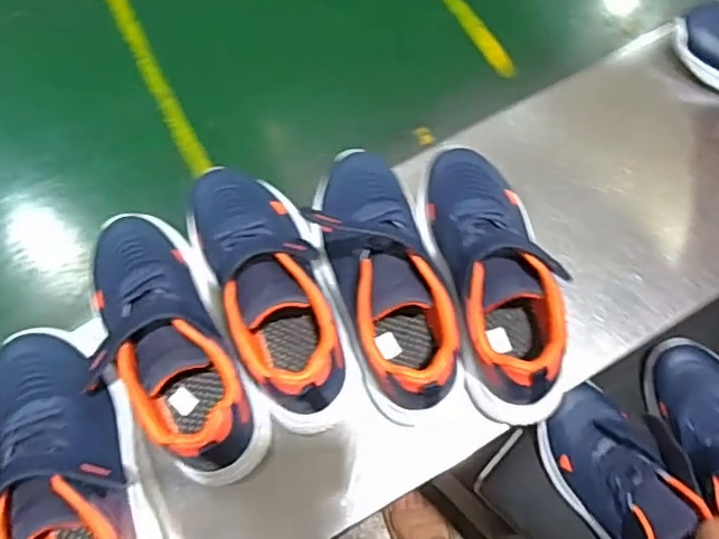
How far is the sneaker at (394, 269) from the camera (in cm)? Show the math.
Edge pixels: (345, 151), (430, 410)
Physical span across the view ≈ 23.5 cm
Span in pixels = √((430 − 345)² + (410 − 151)²) = 273 px
Focal length ≈ 630 px
Depth = focal length × physical span ÷ span in pixels = 630 × 23.5 ÷ 273 = 54.2 cm
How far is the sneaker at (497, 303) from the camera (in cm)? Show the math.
Edge pixels: (458, 147), (529, 425)
Physical span across the view ≈ 25.0 cm
Span in pixels = √((529 − 458)² + (425 − 147)²) = 287 px
Depth = focal length × physical span ÷ span in pixels = 630 × 25.0 ÷ 287 = 54.9 cm
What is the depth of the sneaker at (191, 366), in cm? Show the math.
Edge pixels: (107, 221), (232, 482)
Physical span across the view ≈ 24.1 cm
Span in pixels = √((232 − 107)² + (482 − 221)²) = 289 px
Depth = focal length × physical span ÷ span in pixels = 630 × 24.1 ÷ 289 = 52.5 cm
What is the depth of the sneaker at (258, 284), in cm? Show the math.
Edge pixels: (224, 168), (321, 430)
Physical span across the view ≈ 23.7 cm
Span in pixels = √((321 − 224)² + (430 − 168)²) = 279 px
Depth = focal length × physical span ÷ span in pixels = 630 × 23.7 ÷ 279 = 53.5 cm
